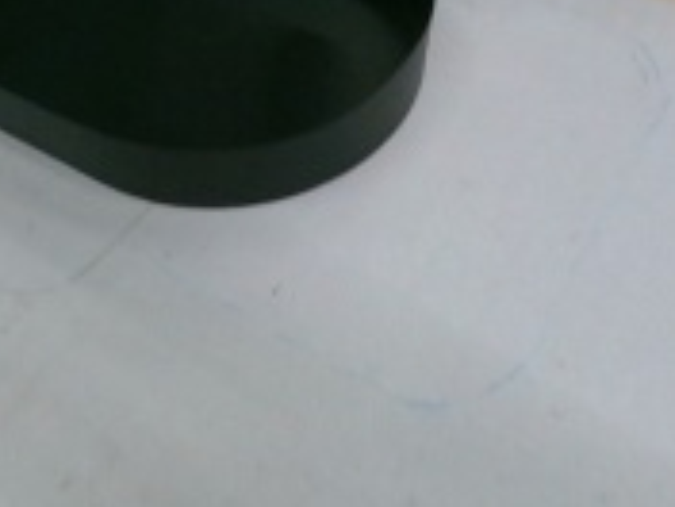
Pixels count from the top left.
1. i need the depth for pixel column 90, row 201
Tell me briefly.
The camera is 0.279 metres from pixel column 90, row 201.
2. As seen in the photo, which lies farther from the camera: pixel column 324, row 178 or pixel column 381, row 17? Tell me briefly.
Pixel column 381, row 17 lies farther out.
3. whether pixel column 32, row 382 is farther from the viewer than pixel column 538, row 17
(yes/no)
no
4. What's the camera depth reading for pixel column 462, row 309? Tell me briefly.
The depth is 0.259 metres.
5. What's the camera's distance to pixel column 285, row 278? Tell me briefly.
Its depth is about 0.264 metres.
